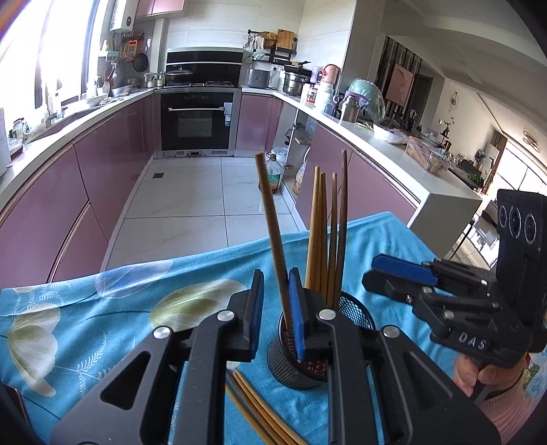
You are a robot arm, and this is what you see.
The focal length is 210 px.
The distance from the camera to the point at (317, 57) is 155 cm.
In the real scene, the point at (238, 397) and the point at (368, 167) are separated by 81 cm, point to point.
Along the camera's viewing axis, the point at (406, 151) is 78 cm out.
